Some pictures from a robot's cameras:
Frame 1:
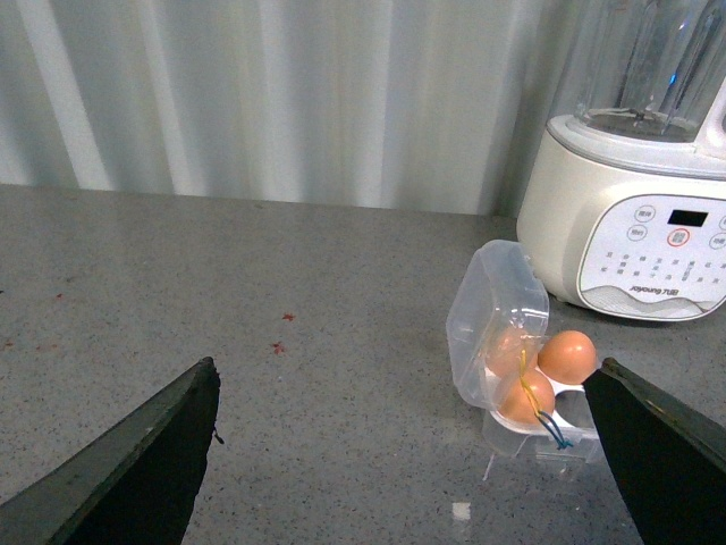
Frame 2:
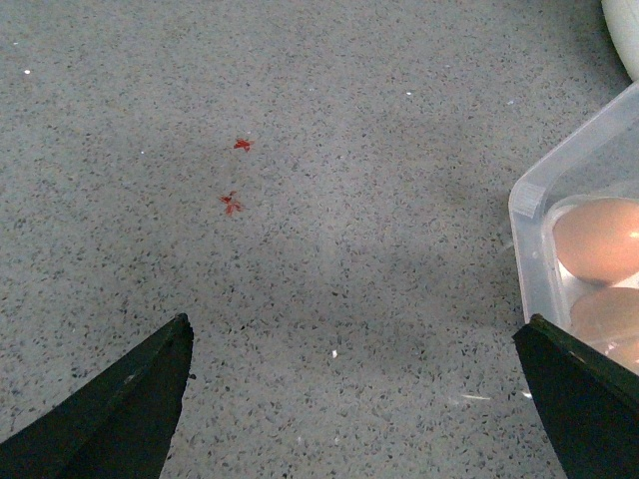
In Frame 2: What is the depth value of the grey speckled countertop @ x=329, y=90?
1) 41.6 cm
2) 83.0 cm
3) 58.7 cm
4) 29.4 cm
4)
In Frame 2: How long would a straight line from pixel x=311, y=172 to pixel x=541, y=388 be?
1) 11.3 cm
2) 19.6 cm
2)
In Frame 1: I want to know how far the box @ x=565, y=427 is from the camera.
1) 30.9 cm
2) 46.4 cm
1)
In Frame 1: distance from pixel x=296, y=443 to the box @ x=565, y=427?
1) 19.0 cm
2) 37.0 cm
1)
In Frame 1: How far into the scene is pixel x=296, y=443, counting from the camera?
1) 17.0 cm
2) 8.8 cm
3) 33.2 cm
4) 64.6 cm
3)
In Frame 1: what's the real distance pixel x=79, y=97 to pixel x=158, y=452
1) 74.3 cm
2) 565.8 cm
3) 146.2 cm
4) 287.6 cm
1)
